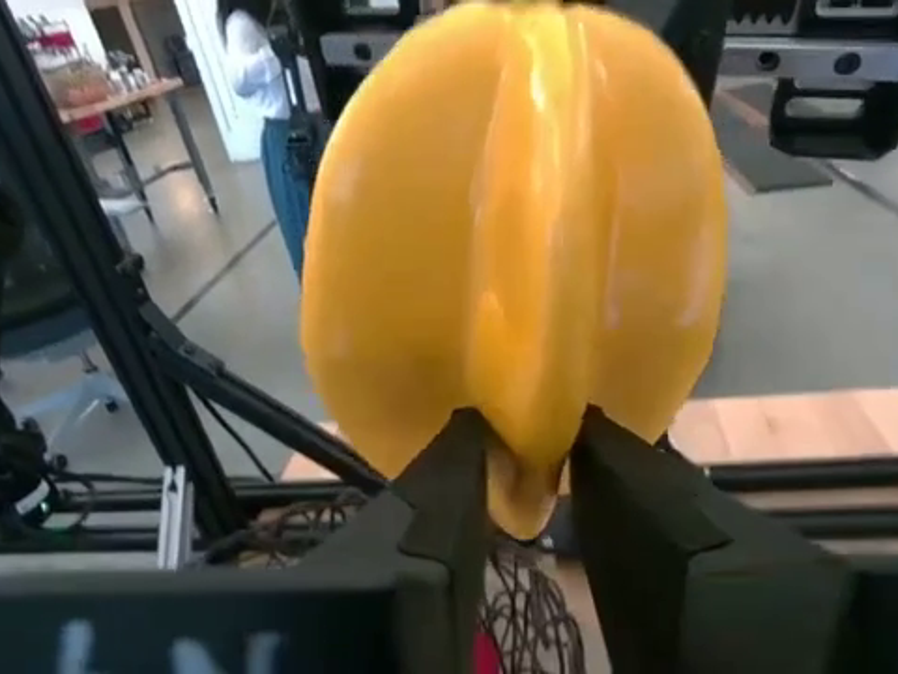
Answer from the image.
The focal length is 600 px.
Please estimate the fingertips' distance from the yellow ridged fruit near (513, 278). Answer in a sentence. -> The straight-line distance between the gripper tips and the yellow ridged fruit near (513, 278) is 0.03 m.
